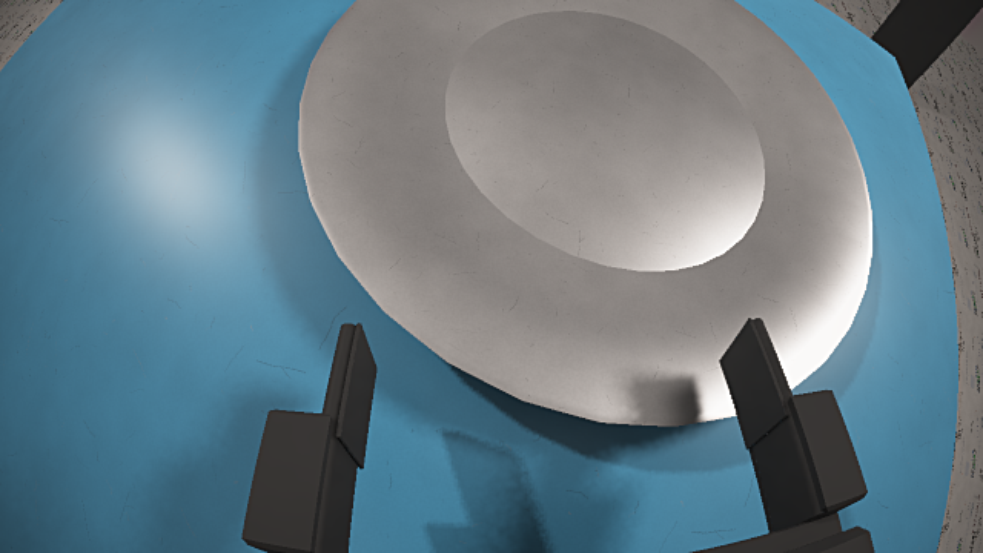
TCP lateral offset to the plate at 589,194: Right 1.9 centimetres
the spot at 126,301 offset from gripper (L/R): Left 16.7 centimetres
the plate at 589,194 distance from viewpoint: 16.3 centimetres
range to the spot at 707,341 from gripper tips: 5.8 centimetres
lateral gap from the gripper to the spot at 109,205: Left 19.8 centimetres
estimated depth of the spot at 109,205: 15.2 centimetres
